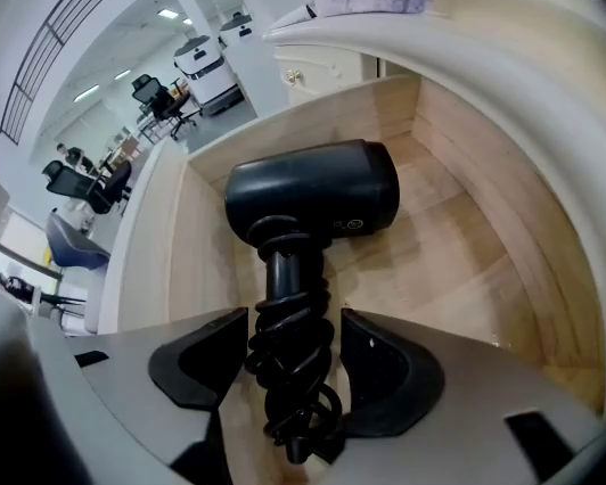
What distance is there between point (345, 266) and the black hair dryer seen at (309, 205)? No need to be exact. Spell it out. Seven centimetres.
what's the real distance point (386, 212) to point (272, 284)
No need to be exact. Spell it out. Eight centimetres.
Along the viewing direction, how far away is point (423, 177)? No need to be exact. Spell it out. Fifteen centimetres.
How much is the distance from point (183, 142) to point (219, 103)? No need to be exact. Spell it out. Seventy-four centimetres.
